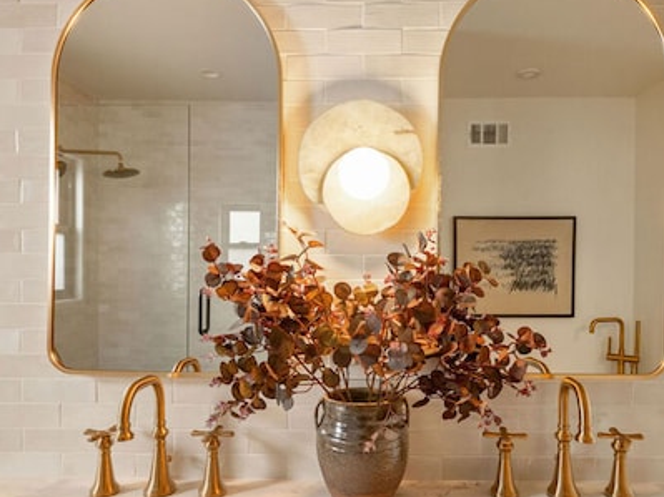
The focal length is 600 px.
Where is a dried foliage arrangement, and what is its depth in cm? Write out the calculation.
Position in the image: (365, 333)
Endpoints: (212, 336), (548, 349)
Apparent size = √((548 − 212)² + (349 − 336)²) = 336 px
Physical size ≈ 58.0 cm
Depth = focal length × physical size ÷ apparent size = 600 × 58.0 ÷ 336 = 103.6 cm
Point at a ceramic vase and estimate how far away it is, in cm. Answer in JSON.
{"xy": [361, 449], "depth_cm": 105.9}
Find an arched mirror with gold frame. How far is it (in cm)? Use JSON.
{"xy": [564, 163], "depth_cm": 123.6}
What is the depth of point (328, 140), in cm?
124.3
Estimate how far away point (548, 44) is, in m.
1.247
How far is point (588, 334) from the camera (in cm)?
124.9
